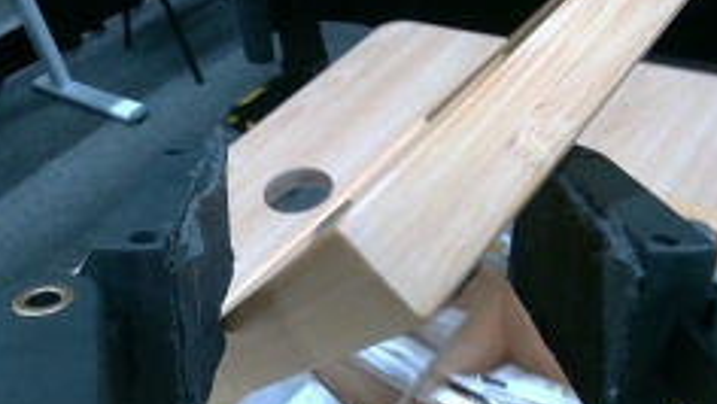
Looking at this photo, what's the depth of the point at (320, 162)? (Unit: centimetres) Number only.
48.9
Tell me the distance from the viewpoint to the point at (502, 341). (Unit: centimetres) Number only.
30.0
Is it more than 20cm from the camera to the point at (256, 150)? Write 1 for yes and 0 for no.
1
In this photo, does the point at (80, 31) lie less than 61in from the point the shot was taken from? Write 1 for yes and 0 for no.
0
